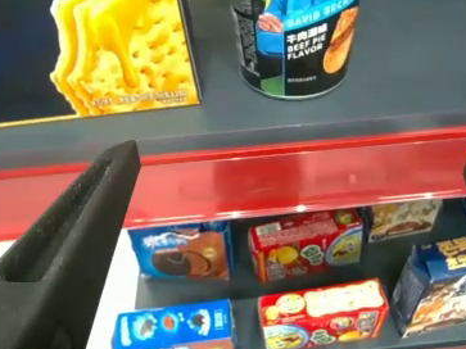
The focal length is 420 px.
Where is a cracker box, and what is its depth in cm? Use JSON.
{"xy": [317, 317], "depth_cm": 46.6}
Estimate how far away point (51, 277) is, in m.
0.08
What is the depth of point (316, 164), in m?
0.23
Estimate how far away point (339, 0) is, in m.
0.20
